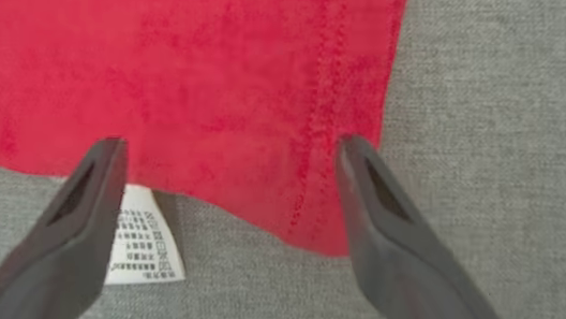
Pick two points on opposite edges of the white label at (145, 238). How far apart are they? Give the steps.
Physical size ≈ 2.4 cm
Edges: (145, 187), (145, 284)
Size in pixels = 284 - 187 = 97 px
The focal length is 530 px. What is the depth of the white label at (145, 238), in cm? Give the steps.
Distance from the camera = focal length · physical size / size in pixels = 530 · 2.4 / 97 = 13.1 cm
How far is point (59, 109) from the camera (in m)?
0.143
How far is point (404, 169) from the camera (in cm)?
12.6
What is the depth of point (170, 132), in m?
0.136
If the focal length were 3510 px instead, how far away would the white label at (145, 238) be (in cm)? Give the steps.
Distance from the camera = focal length · physical size / size in pixels = 3510 · 2.4 / 97 = 86.8 cm
